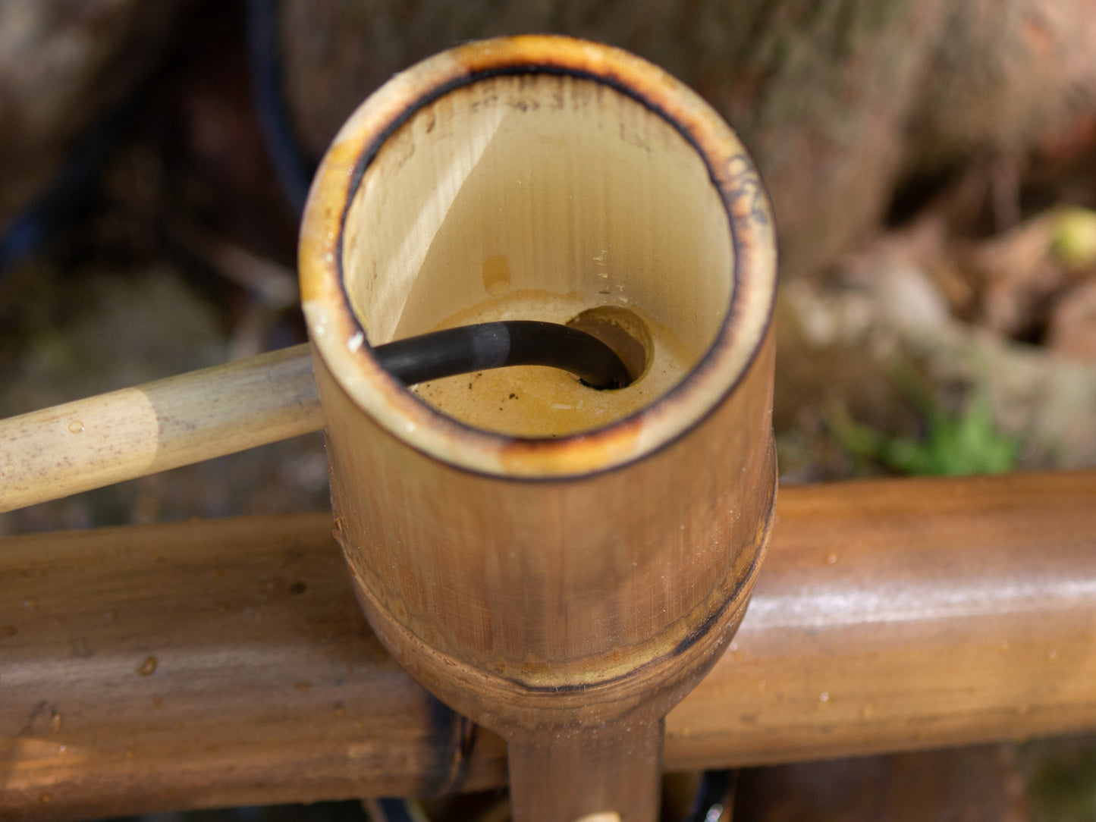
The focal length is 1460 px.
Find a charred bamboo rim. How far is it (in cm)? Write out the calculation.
Location: (493, 446)
Opposite edges: (299, 255), (773, 268)
Span in the image = sqrt((773 - 299)^2 + (268 - 255)^2) = 474 px
Physical span ≈ 6.5 cm
Depth = focal length * physical span / span in the image = 1460 * 6.5 / 474 = 20.0 cm
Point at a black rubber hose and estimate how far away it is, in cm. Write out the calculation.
Location: (503, 353)
Opposite edges: (374, 351), (620, 357)
Span in the image = sqrt((620 - 374)^2 + (357 - 351)^2) = 246 px
Physical span ≈ 3.9 cm
Depth = focal length * physical span / span in the image = 1460 * 3.9 / 246 = 23.1 cm
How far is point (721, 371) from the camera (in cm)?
19.6
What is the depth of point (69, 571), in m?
0.27
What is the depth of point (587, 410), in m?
0.25
